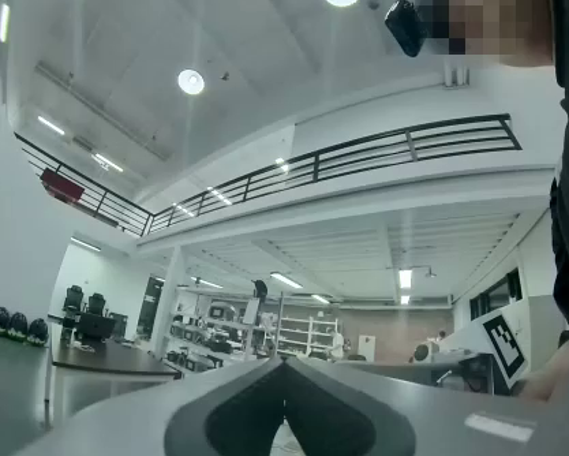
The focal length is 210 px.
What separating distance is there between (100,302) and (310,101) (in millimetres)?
7078

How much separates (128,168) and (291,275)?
578.2 cm

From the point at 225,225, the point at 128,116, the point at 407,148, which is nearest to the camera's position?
the point at 407,148

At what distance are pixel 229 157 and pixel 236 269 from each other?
2.756 meters

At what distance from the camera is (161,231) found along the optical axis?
4.201 metres

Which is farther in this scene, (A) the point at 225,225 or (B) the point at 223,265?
(B) the point at 223,265

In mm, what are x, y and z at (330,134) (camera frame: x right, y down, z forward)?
(809, -1661, 3502)

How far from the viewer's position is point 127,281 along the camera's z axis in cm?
493.6

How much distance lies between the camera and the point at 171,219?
4436 millimetres

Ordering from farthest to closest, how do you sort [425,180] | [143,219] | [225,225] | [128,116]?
[143,219], [128,116], [225,225], [425,180]

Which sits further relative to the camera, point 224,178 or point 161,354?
point 224,178

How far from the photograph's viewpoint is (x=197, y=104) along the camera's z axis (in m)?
4.056

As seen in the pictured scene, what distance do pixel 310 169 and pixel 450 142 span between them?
1898 mm

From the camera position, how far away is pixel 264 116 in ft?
13.728

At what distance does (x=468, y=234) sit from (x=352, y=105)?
2.978m

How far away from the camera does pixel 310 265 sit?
4.263 metres

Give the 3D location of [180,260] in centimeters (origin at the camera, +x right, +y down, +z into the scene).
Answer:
(-195.8, 57.0, 359.2)

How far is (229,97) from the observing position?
3.928 m

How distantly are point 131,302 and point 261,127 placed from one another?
580.4cm

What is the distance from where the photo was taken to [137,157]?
526.0 centimetres

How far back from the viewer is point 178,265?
3.522 meters

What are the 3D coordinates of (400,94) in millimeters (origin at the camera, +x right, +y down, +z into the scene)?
(2030, -2421, 3137)

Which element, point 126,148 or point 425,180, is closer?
point 425,180
